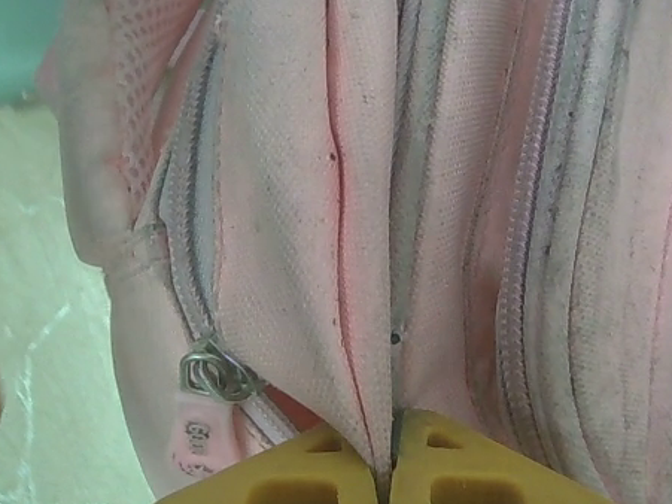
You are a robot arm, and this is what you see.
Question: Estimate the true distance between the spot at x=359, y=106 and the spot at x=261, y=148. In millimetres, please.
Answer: 15 millimetres

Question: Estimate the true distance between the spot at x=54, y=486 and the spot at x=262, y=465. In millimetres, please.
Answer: 200 millimetres

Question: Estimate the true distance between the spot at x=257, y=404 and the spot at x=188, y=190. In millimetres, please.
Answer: 35 millimetres

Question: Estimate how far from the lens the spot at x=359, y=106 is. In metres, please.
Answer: 0.084 metres

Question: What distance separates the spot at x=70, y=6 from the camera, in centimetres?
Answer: 11.1 centimetres

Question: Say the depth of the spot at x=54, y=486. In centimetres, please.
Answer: 23.7 centimetres

